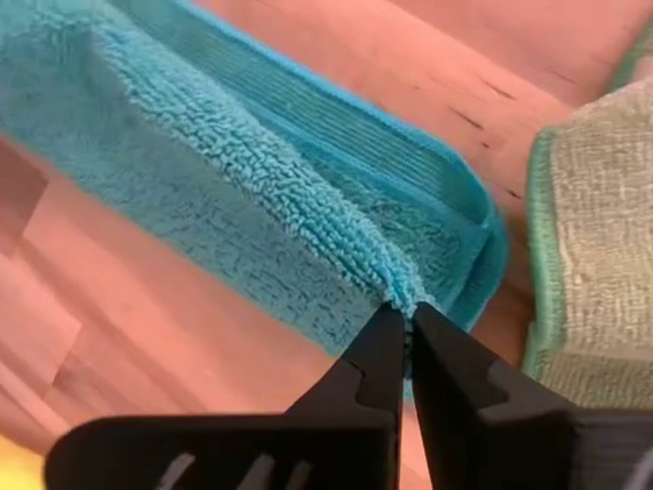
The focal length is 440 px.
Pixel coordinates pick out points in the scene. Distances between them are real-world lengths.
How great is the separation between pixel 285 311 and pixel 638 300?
0.365 feet

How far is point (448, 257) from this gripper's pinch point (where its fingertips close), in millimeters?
44

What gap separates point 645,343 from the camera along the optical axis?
97 mm

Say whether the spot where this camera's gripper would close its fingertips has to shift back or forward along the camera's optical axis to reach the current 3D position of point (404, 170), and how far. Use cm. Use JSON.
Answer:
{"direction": "forward", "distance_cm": 4.3}

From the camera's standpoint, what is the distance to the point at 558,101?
0.454 ft

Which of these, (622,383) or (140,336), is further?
(140,336)

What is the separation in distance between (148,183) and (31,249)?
80 mm

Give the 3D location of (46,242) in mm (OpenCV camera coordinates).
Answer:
(-126, -1, 211)

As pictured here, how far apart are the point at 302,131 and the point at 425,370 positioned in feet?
0.357

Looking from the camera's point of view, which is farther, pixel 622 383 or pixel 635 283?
pixel 622 383

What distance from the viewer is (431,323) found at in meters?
0.089

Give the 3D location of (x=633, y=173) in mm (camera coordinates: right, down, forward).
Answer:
(71, -17, 96)

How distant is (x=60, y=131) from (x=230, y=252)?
91mm

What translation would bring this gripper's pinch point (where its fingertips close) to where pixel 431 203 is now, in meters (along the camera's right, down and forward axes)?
(0.015, -0.033, 0.039)

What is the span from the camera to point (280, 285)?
0.528ft

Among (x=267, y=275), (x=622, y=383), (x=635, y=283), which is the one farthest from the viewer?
(x=267, y=275)

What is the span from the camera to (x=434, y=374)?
0.245ft

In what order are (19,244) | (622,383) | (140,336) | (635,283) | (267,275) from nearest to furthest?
(635,283)
(622,383)
(267,275)
(140,336)
(19,244)

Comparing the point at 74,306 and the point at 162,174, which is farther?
the point at 74,306

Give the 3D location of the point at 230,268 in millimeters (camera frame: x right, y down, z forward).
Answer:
(-36, 9, 171)

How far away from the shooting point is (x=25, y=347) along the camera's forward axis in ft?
0.713

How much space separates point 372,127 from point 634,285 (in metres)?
0.095

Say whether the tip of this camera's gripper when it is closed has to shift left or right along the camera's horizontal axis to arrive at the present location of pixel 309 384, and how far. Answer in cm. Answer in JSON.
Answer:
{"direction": "left", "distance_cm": 2.7}

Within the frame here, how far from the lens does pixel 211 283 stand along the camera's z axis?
0.184m

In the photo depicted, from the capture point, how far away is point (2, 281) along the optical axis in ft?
0.724

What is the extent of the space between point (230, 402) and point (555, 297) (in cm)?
13.4

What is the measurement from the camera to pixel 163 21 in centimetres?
18.2
